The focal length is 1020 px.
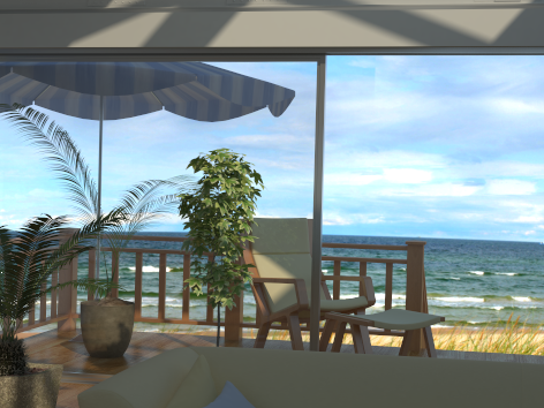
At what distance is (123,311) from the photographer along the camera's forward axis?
20.1 ft

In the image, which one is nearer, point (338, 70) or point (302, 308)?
point (302, 308)

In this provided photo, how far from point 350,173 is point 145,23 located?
21.5 feet

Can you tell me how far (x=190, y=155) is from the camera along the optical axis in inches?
237

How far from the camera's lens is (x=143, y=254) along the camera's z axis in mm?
6086

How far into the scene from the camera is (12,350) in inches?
203

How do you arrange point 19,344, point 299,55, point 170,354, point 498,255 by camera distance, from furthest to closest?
point 498,255, point 299,55, point 19,344, point 170,354

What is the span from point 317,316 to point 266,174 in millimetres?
866

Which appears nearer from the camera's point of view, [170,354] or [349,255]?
[170,354]

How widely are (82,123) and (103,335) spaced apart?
4.21 feet

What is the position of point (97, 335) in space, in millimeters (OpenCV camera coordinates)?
(-1052, 795, 6153)

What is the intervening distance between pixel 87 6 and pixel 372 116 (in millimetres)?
6574

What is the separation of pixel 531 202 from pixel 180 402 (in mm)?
9641

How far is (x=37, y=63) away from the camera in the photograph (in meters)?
6.21

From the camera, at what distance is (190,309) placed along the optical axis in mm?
6027

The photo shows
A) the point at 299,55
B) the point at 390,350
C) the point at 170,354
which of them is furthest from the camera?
the point at 390,350

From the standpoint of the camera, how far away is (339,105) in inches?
481

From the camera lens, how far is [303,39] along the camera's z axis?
18.8 ft

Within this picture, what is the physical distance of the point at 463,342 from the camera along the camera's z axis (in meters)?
12.2

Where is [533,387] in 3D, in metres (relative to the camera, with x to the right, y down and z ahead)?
(0.83, 0.58, 3.23)

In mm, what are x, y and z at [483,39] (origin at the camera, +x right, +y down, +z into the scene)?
(1144, -888, 5533)

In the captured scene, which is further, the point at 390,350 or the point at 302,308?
the point at 390,350

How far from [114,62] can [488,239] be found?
7033 mm
